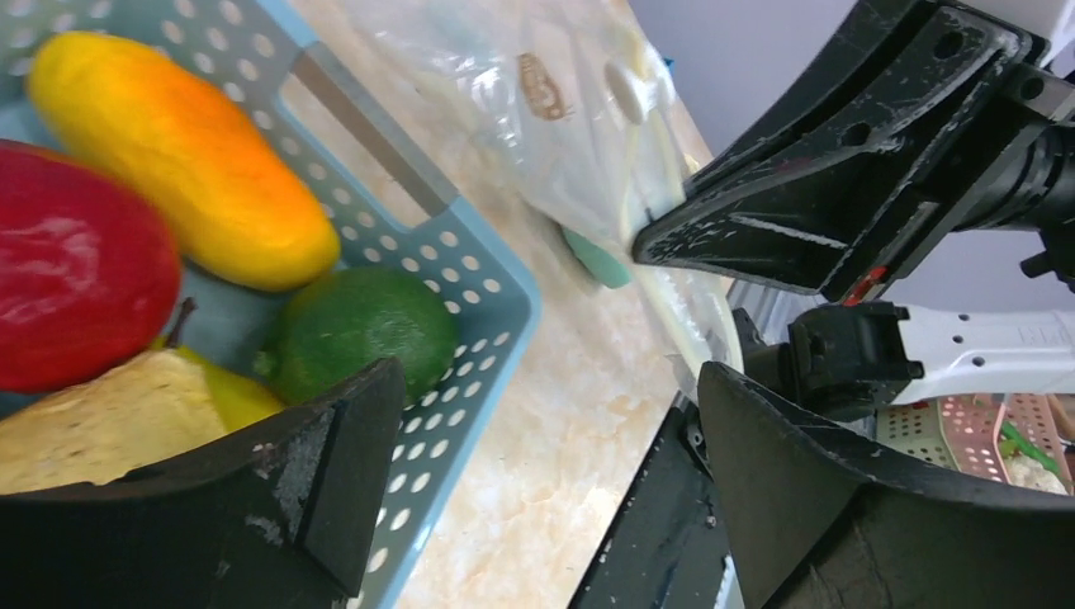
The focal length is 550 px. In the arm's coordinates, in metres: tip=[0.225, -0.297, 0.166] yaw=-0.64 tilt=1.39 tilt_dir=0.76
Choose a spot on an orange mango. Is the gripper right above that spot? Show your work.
Orange mango: at (140, 119)
Where the gripper would land: (324, 454)
Gap right in the image ≈ -0.106 m
Gap up in the image ≈ 0.091 m
Image right, in the arm's axes = (cos(yaw), sin(yaw)) = (cos(-0.64), sin(-0.64)) = (0.802, -0.597)
Image up, in the arm's axes = (-sin(yaw), cos(yaw)) = (0.597, 0.802)
Move = gap right * image right + gap up * image up = -0.106 * (0.802, -0.597) + 0.091 * (0.597, 0.802) = (-0.031, 0.136) m
Target = tip + move = (0.225, -0.297) + (-0.031, 0.136) = (0.194, -0.161) m
Distance to move = sqrt((-0.031)^2 + 0.136^2) = 0.139 m
Lined up (within 0.02 m)? 0.139 >= 0.02, so no
